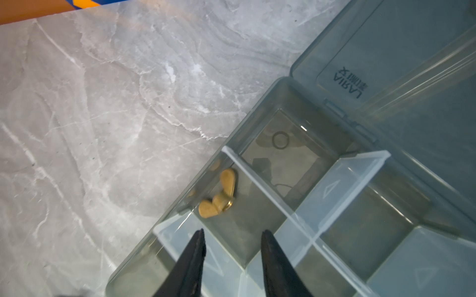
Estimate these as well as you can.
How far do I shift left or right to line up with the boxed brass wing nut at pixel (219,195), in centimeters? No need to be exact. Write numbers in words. One centimetre left
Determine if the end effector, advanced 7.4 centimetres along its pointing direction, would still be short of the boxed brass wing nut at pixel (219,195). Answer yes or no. No
